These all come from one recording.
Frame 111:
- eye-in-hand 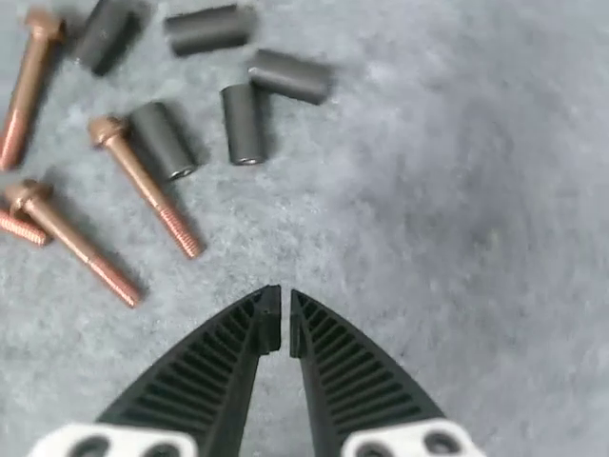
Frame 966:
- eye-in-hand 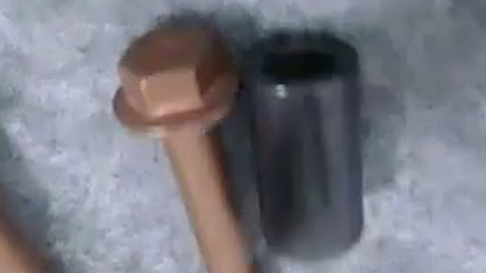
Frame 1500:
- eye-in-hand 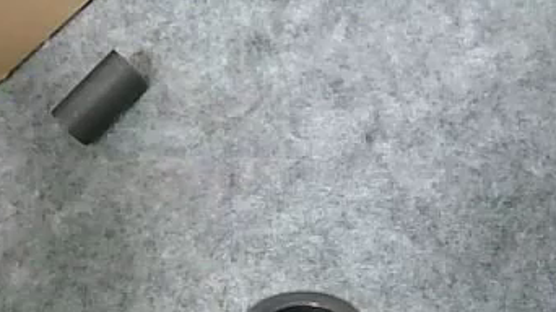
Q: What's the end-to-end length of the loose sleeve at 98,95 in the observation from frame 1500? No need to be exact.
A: Judging from the image, the loose sleeve at 98,95 in the observation from frame 1500 is about 4 centimetres long.
